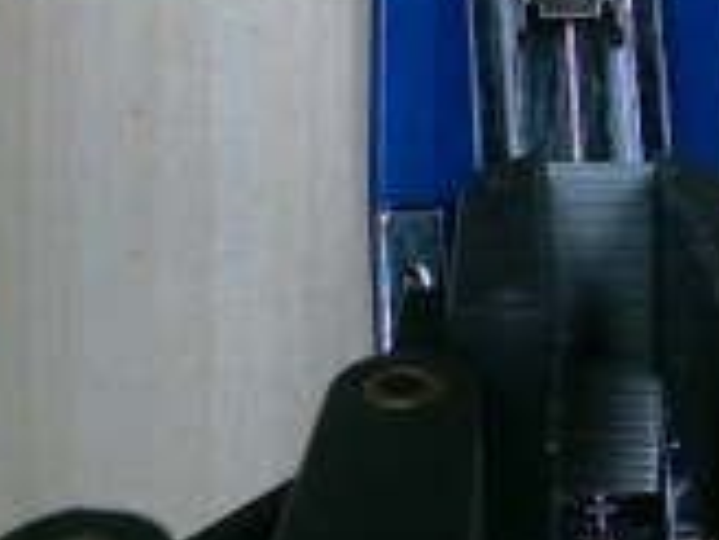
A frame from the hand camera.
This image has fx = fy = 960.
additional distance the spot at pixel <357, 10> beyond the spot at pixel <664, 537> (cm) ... 5.3
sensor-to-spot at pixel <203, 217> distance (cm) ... 15.1
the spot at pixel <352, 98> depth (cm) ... 14.7
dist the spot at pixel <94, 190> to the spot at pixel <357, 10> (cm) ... 4.9
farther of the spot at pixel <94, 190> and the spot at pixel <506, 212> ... spot at pixel <94, 190>
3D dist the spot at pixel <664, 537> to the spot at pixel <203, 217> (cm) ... 8.6
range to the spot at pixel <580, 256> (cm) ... 9.6
